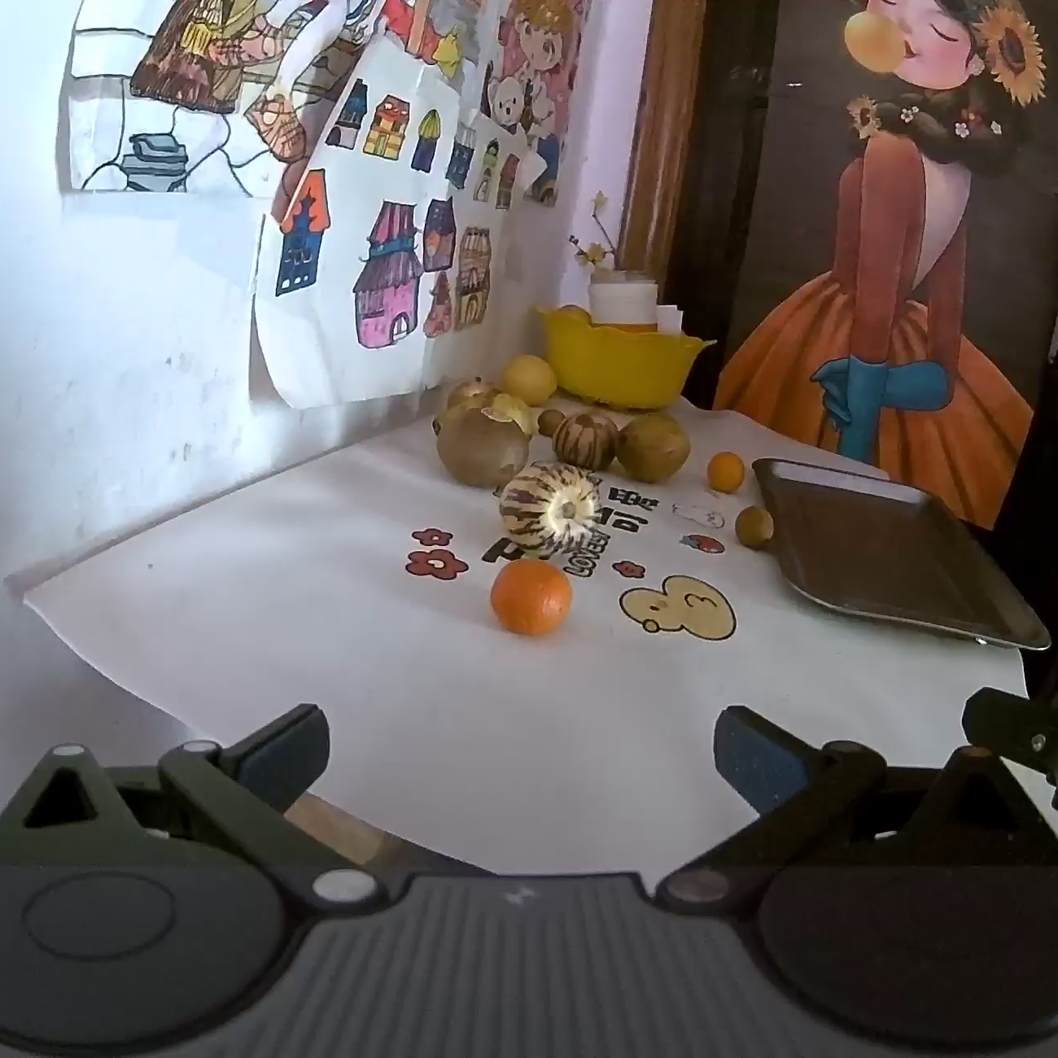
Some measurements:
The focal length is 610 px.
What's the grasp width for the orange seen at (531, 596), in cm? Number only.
3.5
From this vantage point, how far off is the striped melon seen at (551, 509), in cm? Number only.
30.3
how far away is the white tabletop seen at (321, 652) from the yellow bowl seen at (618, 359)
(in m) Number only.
0.519
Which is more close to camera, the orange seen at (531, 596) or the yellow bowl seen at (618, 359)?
orange
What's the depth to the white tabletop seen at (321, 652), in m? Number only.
0.225
